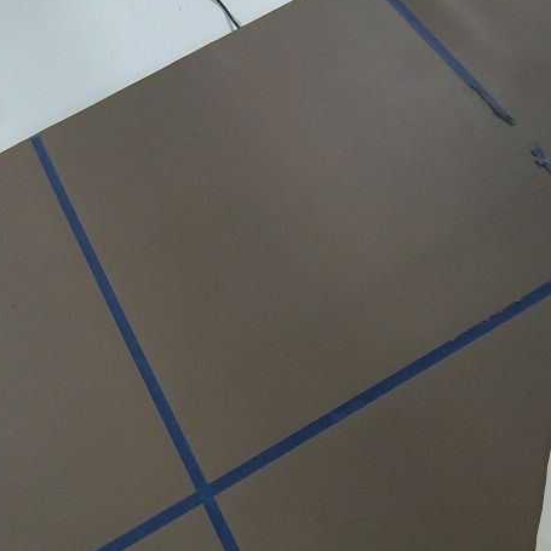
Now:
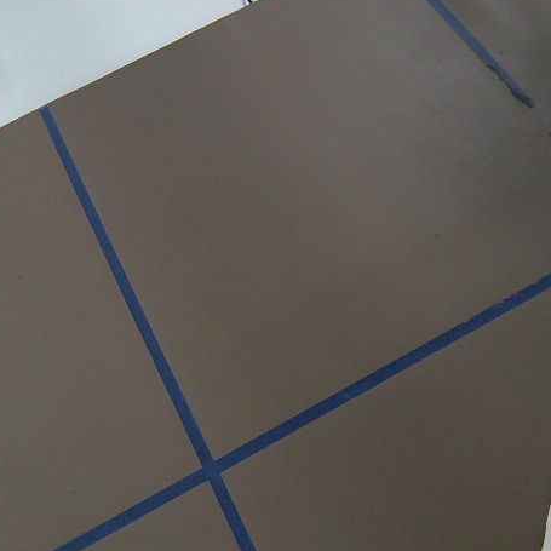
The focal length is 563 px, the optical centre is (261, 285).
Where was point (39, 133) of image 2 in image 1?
[30, 162]
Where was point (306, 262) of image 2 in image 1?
[295, 283]
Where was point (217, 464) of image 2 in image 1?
[211, 487]
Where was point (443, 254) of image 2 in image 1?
[429, 273]
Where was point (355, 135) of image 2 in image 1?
[340, 157]
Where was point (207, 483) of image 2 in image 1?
[201, 507]
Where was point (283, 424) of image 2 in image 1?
[276, 445]
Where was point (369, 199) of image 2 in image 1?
[356, 220]
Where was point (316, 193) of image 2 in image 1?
[303, 215]
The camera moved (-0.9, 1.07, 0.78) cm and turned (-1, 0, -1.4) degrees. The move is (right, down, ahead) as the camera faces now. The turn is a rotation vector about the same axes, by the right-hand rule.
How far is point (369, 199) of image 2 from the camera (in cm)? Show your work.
Same point in image 1: (356, 220)
Lens distortion: small
With the camera's turn undone = (356, 220) rotated by (1, 0, 1.4) degrees = (358, 212)
Shift in y = 212 − 199 = 13 px
Pixels from centre = 212 − 285 = -73 px
Depth = (focal length × move down − pixels from centre × move ahead) / shift = (563 × 1.07 − (-73) × 0.78) / 13 = (602.41 − (-56.94)) / 13 = 659.35 / 13 = 50.7 cm
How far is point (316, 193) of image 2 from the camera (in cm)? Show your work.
Same point in image 1: (303, 215)
Lens distortion: small
With the camera's turn undone = (303, 215) rotated by (1, 0, 1.4) degrees = (305, 206)
Shift in y = 206 − 193 = 13 px
Pixels from centre = 206 − 285 = -79 px
Depth = (focal length × move down − pixels from centre × move ahead) / shift = (563 × 1.07 − (-79) × 0.78) / 13 = (602.41 − (-61.62)) / 13 = 664.03 / 13 = 51.1 cm
